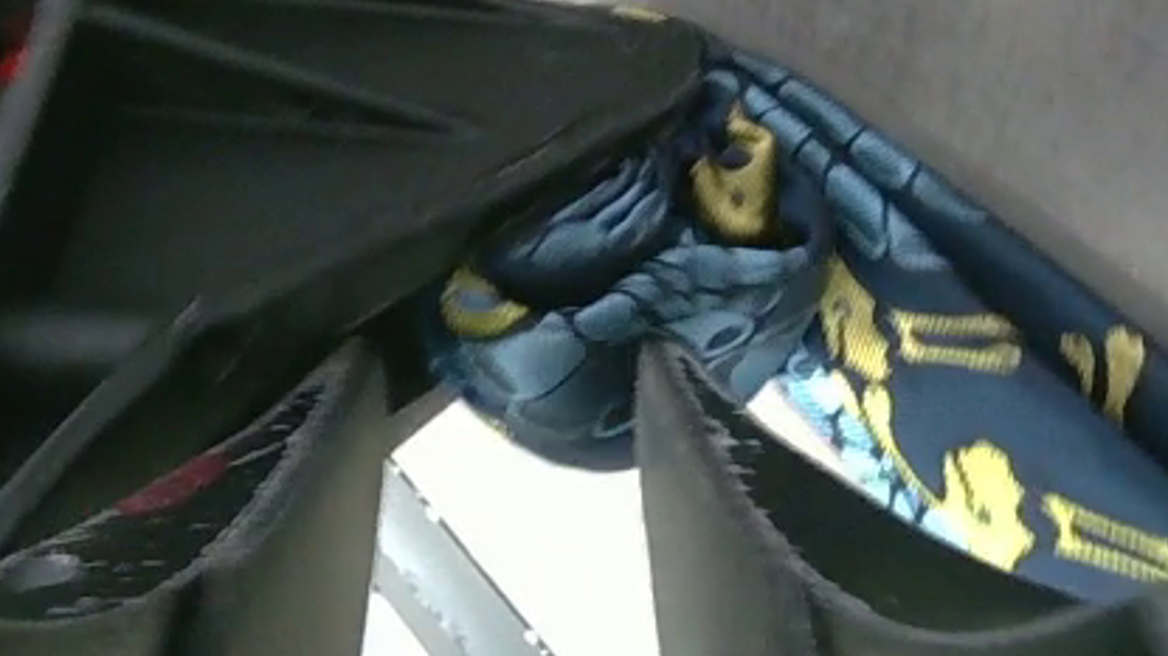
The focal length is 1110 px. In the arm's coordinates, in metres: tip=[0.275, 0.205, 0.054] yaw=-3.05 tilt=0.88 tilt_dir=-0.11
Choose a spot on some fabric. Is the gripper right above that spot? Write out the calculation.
Fabric: pixel (975, 389)
Going straight down, the gripper lands at: (733, 219)
Offset right in the image ≈ 0.046 m
Offset up in the image ≈ 0.010 m (as if seen from straight overhead; perspective puts the point's pixel below the landing spot)
Image right, in the arm's axes = (cos(yaw), sin(yaw)) = (cos(-3.05), sin(-3.05)) = (-0.996, -0.091)
Image up, in the arm's axes = (-sin(yaw), cos(yaw)) = (0.091, -0.996)
Move = offset right × image right + offset up × image up = 0.046 × (-0.996, -0.091) + 0.010 × (0.091, -0.996) = (-0.045, -0.014) m
Target = tip + move = (0.275, 0.205) + (-0.045, -0.014) = (0.230, 0.191) m
Distance to move = √((-0.045)² + (-0.014)²) = 0.047 m
Lined up (within 0.02 m)? 0.047 ≥ 0.02, so no
